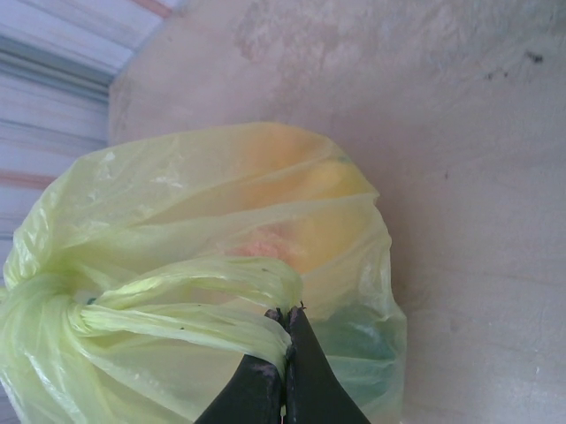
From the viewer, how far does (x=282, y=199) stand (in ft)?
0.736

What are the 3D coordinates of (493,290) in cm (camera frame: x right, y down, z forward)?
(13.8, 5.2, 22.4)

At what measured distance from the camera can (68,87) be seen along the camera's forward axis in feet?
2.590

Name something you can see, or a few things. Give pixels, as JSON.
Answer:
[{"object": "knot", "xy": [40, 309]}]

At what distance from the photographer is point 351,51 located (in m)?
0.322

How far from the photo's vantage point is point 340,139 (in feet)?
1.056

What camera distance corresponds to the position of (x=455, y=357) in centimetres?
23.6

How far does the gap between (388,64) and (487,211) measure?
147 mm

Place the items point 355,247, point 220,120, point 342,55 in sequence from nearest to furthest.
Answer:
point 355,247, point 342,55, point 220,120

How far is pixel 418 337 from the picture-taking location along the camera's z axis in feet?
0.835

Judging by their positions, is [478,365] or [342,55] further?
[342,55]

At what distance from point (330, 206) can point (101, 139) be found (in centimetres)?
78.3

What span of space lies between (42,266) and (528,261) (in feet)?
0.946

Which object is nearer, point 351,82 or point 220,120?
point 351,82

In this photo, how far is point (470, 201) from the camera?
0.239 meters

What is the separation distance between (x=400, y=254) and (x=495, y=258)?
0.066 meters

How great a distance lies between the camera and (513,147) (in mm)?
224

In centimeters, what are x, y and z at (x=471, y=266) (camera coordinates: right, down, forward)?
(12.9, 3.8, 23.5)
